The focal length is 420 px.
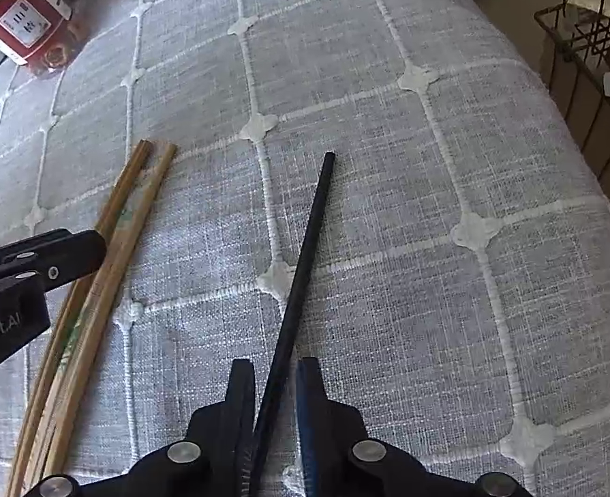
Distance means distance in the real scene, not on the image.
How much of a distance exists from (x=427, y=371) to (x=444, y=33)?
5.61 inches

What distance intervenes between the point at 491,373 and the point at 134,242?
153mm

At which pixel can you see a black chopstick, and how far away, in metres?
(305, 254), 0.152 metres

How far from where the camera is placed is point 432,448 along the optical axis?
11.6 centimetres

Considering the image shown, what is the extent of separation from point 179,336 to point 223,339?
0.020 metres

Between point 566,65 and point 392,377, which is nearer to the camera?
point 392,377

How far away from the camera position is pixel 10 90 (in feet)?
0.889

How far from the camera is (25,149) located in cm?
23.4

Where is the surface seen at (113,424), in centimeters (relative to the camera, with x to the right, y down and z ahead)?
(-8.0, 7.4, 15.3)

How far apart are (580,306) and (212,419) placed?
11.6 centimetres

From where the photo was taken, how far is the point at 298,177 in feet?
0.539

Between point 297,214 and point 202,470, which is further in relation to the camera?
point 297,214

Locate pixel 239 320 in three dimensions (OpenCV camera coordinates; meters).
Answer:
(-0.024, 0.027, 0.152)

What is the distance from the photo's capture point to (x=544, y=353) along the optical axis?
0.113 m

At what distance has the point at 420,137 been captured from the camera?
0.153 metres

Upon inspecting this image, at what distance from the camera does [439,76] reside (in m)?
0.159

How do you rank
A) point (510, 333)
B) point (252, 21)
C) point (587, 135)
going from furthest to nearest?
point (587, 135), point (252, 21), point (510, 333)

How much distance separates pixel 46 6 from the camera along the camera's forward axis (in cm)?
21.3
